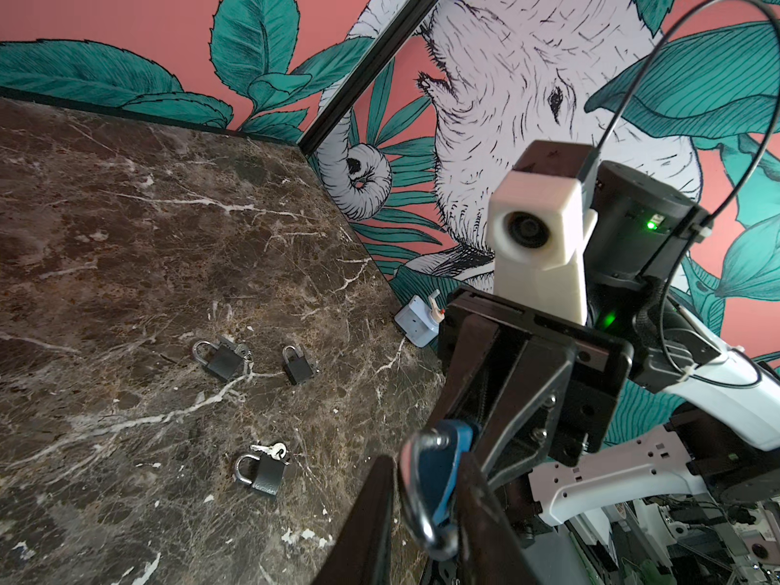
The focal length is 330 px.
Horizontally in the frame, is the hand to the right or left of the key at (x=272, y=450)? right
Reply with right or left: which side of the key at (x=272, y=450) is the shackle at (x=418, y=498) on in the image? right
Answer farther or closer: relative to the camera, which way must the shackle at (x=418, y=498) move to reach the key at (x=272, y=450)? farther
